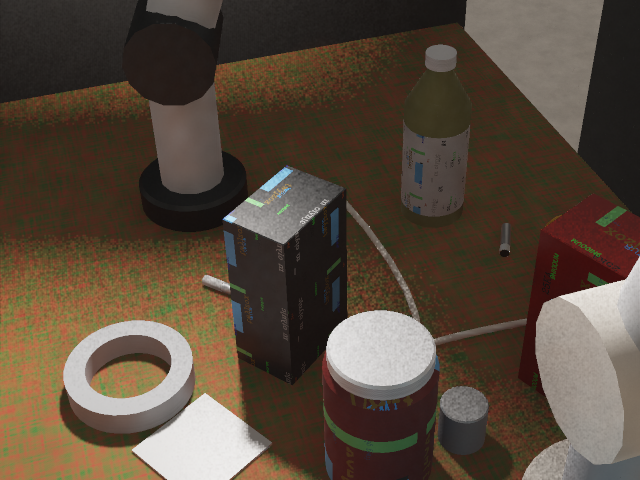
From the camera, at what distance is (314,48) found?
1346 millimetres

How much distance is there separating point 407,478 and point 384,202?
39.1 centimetres

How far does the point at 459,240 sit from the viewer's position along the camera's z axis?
1.026 meters

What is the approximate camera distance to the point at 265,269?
2.637 feet

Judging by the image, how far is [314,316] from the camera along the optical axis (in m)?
0.864

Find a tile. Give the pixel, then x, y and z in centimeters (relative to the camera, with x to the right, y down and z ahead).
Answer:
(202, 444), at (-9.9, 17.2, 82.6)

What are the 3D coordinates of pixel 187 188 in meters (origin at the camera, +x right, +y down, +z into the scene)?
(-0.139, -0.054, 1.036)

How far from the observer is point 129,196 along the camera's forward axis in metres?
1.098

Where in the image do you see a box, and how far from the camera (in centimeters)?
(287,271), 79.3 centimeters

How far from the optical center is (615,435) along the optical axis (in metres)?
0.583

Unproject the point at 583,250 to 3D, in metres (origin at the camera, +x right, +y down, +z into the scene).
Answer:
(0.200, 0.008, 0.747)

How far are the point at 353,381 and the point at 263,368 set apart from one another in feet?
0.680

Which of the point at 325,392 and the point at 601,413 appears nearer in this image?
the point at 601,413

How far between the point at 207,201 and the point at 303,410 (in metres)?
0.277

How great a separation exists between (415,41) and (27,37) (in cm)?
51.2

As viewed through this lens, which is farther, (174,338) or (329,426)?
(174,338)

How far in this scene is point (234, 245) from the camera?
81.0cm

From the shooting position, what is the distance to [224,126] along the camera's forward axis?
1203mm

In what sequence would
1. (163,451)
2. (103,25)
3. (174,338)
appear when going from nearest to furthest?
(163,451), (174,338), (103,25)
